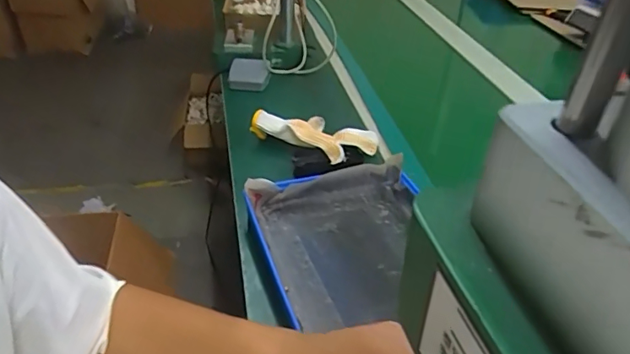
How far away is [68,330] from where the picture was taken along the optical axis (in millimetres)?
371

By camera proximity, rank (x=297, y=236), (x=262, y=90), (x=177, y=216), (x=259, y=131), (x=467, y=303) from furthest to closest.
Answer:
(x=177, y=216) > (x=262, y=90) > (x=259, y=131) > (x=297, y=236) > (x=467, y=303)

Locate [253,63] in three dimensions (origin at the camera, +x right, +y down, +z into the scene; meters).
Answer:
(-0.124, -0.229, 1.000)

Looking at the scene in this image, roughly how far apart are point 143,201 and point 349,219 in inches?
59.48

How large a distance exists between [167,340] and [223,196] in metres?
1.20

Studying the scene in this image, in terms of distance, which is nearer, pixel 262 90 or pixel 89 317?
pixel 89 317

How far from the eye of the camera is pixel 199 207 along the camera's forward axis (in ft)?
6.22

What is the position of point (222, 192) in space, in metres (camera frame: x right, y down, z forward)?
(-0.298, 0.049, 1.576)

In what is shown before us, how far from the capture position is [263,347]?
354mm

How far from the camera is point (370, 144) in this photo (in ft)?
2.54

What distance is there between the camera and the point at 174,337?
1.293ft

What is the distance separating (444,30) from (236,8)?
0.55 metres

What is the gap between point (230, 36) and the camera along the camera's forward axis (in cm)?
112.5

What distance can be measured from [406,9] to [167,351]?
4.504ft

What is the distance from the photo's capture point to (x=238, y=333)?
37.1cm

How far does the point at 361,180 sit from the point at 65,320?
0.43 metres

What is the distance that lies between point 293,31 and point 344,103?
21.3 cm

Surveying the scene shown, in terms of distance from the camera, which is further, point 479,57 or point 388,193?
point 479,57

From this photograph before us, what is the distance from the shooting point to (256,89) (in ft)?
3.18

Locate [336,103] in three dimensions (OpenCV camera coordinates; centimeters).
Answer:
(4.3, -14.7, 98.7)

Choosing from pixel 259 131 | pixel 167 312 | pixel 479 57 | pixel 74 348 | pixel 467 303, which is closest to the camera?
pixel 467 303

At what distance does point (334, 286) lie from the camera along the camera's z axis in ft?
1.85

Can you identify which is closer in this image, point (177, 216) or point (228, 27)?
point (228, 27)
